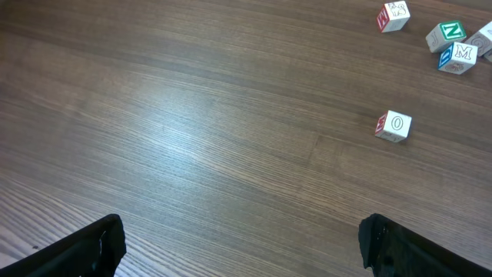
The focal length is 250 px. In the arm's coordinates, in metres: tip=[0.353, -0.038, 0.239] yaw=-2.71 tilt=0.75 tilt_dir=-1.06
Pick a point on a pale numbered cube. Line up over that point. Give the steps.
Pale numbered cube: at (448, 33)
Spot straight below the gripper: (259, 218)
Offset right in the image ≈ 0.282 m
Offset up in the image ≈ 0.261 m
Image right, in the arm's axes = (cos(yaw), sin(yaw)) = (cos(-2.71), sin(-2.71)) = (-0.908, -0.418)
Image up, in the arm's axes = (-sin(yaw), cos(yaw)) = (0.418, -0.908)
Move = offset right × image right + offset up × image up = 0.282 × (-0.908, -0.418) + 0.261 × (0.418, -0.908) = (-0.147, -0.355) m
New position = tip + move = (0.353, -0.038) + (-0.147, -0.355) = (0.206, -0.393) m
Length of the move = √((-0.147)² + (-0.355)²) = 0.384 m
Lined up before moving (within 0.02 m)? 0.384 ≥ 0.02, so no
